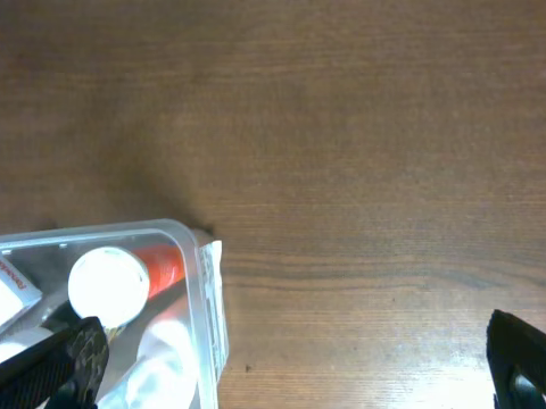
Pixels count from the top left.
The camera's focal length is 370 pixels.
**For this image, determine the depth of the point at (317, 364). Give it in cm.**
About 29.7 cm from the camera.

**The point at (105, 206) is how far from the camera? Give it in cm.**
Somewhere near 31.0 cm.

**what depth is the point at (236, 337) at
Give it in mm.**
Around 302 mm.

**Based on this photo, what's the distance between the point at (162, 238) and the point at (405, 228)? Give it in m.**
They're about 0.189 m apart.

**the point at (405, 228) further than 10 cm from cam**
yes

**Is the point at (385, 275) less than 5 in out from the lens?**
no

